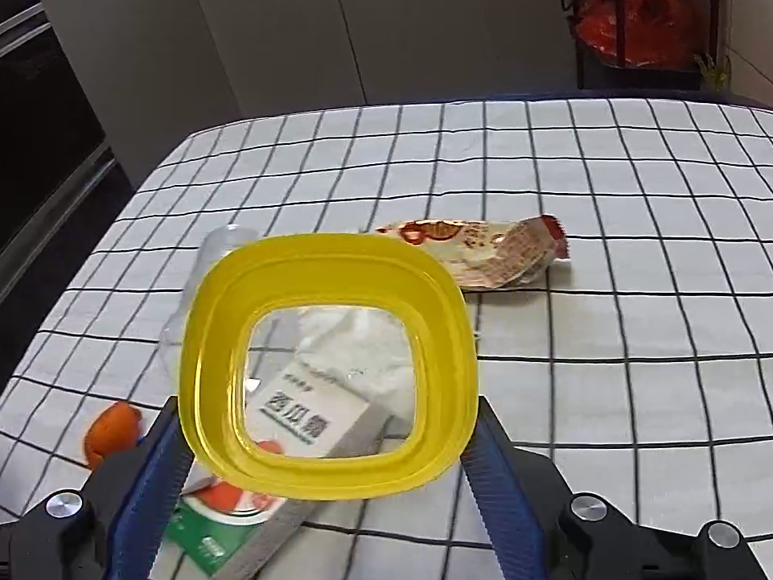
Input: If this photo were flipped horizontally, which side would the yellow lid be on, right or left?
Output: right
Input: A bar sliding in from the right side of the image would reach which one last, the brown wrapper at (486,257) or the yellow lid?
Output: the yellow lid
